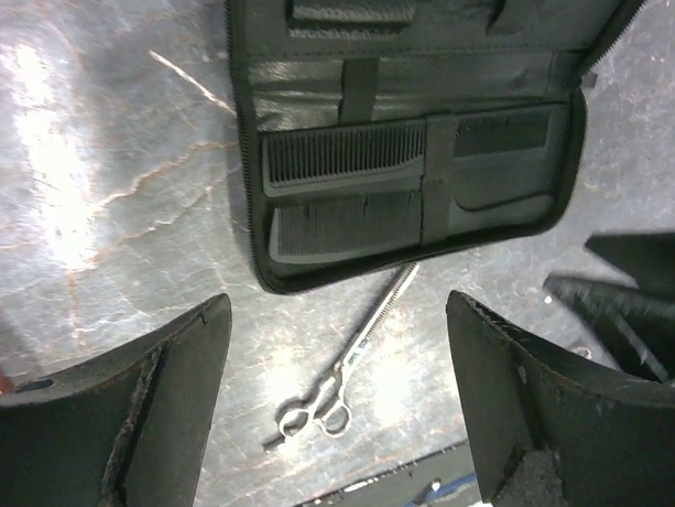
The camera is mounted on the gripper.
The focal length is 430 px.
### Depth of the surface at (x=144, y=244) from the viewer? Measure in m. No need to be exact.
The depth is 0.21 metres.

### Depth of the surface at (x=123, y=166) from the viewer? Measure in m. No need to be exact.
The depth is 0.19 metres.

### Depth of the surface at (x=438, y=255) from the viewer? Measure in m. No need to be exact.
The depth is 0.27 metres.

